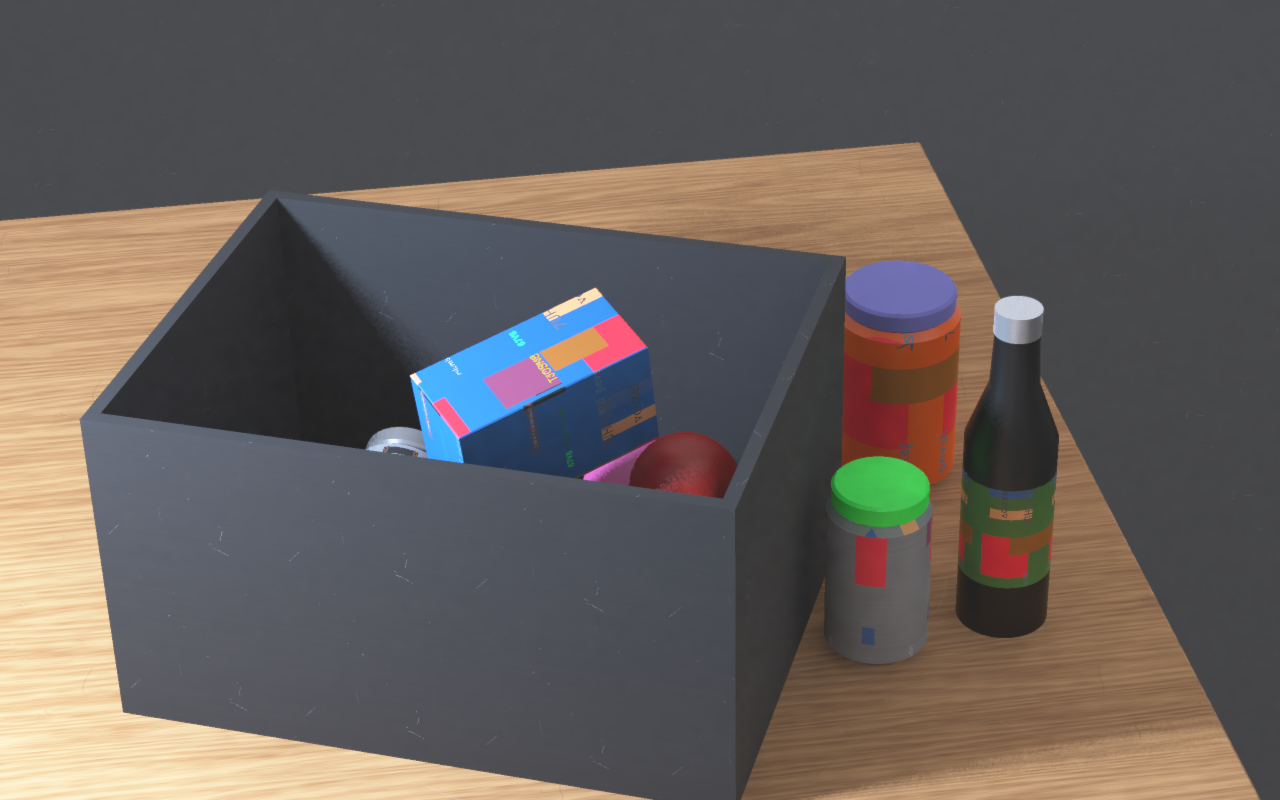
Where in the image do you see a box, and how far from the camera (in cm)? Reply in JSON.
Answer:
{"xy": [543, 394], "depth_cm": 165.2}

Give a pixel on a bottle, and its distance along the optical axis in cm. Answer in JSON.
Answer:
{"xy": [1008, 485], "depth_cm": 176.7}

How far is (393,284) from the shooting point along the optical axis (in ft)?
6.272

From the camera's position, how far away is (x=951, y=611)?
1.856 meters

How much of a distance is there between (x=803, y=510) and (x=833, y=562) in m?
0.038

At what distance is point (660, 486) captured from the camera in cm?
172.9

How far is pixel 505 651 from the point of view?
1.670m

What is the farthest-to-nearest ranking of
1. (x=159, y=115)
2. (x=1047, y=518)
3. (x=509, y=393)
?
(x=159, y=115)
(x=1047, y=518)
(x=509, y=393)

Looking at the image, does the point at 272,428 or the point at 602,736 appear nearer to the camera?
the point at 602,736

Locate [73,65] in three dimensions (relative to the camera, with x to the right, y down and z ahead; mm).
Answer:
(-886, -523, 4394)

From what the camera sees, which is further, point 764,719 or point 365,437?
point 365,437

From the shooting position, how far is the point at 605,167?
4063mm

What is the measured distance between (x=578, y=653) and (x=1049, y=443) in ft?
1.102

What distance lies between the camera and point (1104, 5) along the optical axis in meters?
4.510

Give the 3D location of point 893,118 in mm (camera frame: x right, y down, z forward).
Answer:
(377, -419, 4179)

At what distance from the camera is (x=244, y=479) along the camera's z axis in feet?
5.432

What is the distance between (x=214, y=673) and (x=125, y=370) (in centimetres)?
19.6

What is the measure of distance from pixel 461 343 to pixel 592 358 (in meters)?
0.270

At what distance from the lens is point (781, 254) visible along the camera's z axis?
1.820 meters
